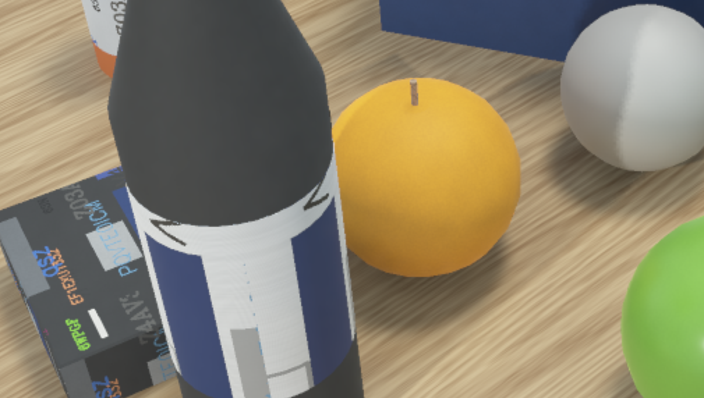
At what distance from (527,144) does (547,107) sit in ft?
0.09

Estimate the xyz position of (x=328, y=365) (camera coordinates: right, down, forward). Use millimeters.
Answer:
(-7, 52, 409)

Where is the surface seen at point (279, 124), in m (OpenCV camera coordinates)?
(-0.019, -0.020, 0.343)

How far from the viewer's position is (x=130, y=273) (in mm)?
471

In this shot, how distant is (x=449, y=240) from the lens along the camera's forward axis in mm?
457

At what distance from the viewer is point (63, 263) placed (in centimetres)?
47.8

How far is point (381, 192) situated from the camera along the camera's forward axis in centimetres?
45.2

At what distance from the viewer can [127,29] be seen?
0.34 metres

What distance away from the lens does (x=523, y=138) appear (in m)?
0.55

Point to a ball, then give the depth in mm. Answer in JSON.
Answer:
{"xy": [644, 88], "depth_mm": 484}

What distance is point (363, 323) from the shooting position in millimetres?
481

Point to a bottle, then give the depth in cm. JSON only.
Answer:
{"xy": [229, 166], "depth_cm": 34.2}

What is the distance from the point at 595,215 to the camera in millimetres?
513
